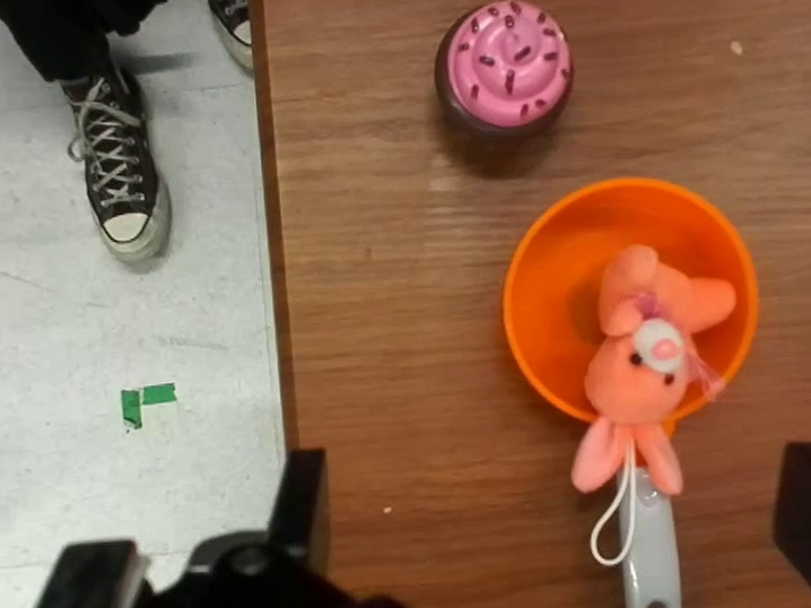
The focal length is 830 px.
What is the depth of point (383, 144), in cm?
32.9
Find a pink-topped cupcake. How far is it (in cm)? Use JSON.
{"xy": [509, 63], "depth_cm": 28.2}
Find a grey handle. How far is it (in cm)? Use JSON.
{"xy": [654, 566], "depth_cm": 29.3}
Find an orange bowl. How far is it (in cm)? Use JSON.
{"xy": [555, 297], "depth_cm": 32.0}
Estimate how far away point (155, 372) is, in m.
1.088
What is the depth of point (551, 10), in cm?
33.2
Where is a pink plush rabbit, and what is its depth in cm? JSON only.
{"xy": [635, 381], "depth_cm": 28.2}
